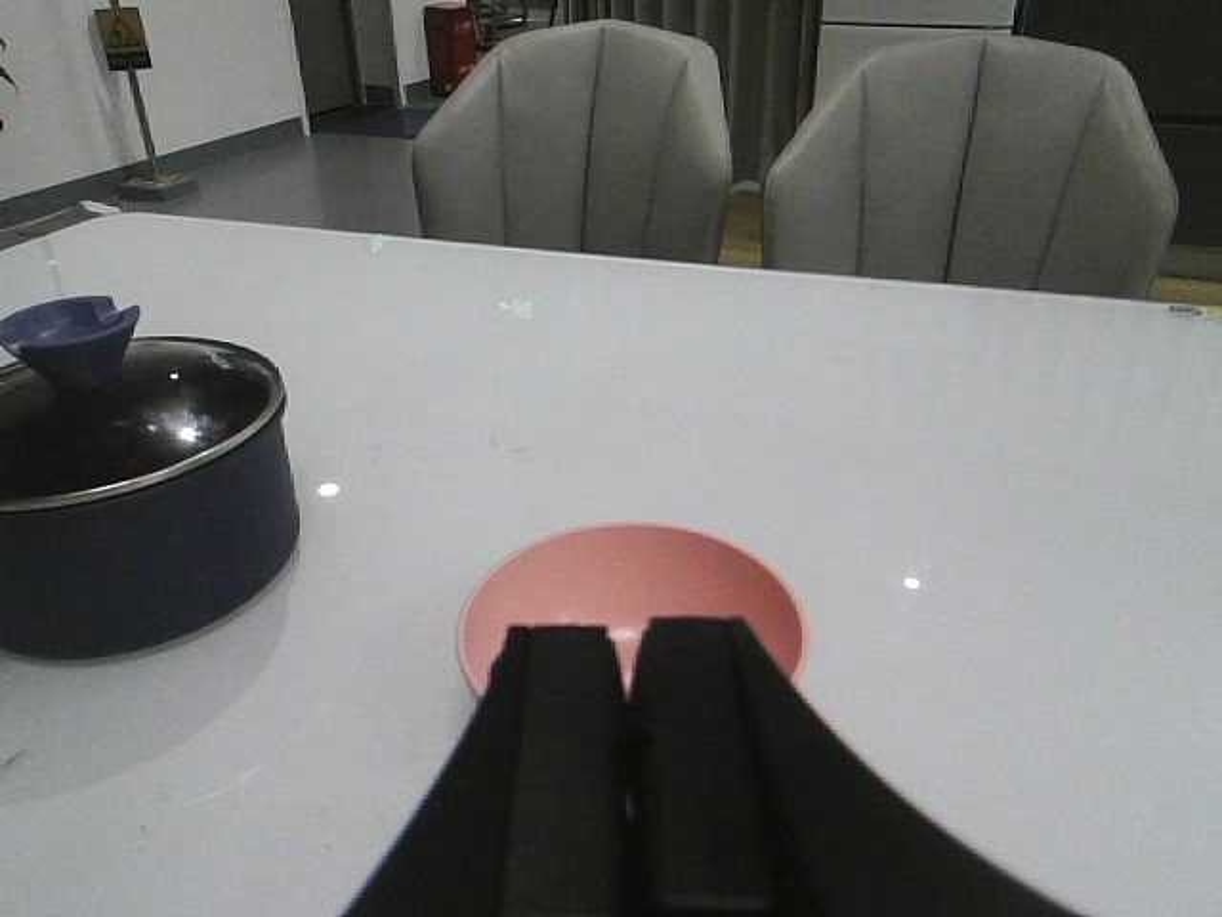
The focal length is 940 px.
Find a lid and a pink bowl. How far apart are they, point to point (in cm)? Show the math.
Lid: at (188, 400), depth ≈ 46.1 cm
Pink bowl: at (613, 574), depth ≈ 42.8 cm
Difference in the image plane ≈ 22.2 cm
Depth difference = 46.1 - 42.8 = 3.3 cm
Distance = √(difference in the image plane² + depth difference²) = √(22.2² + 3.3²) = 22.4 cm
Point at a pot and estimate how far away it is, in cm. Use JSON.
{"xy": [149, 505], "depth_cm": 40.4}
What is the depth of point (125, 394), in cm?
45.3
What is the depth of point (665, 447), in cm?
60.5
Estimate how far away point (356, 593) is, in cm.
47.6
